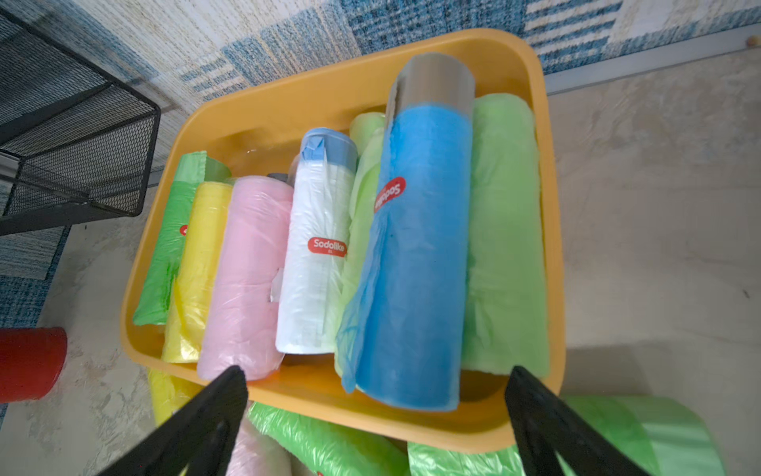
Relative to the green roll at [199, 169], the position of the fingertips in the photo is lower.
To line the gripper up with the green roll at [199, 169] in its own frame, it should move 6.4 in left and 1.2 in up.
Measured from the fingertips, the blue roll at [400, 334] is 0.8 in away.
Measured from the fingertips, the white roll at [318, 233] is 4.1 in away.
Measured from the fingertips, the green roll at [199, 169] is 9.6 in away.
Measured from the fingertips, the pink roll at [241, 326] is 4.8 in away.
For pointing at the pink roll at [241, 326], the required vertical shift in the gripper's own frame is down.
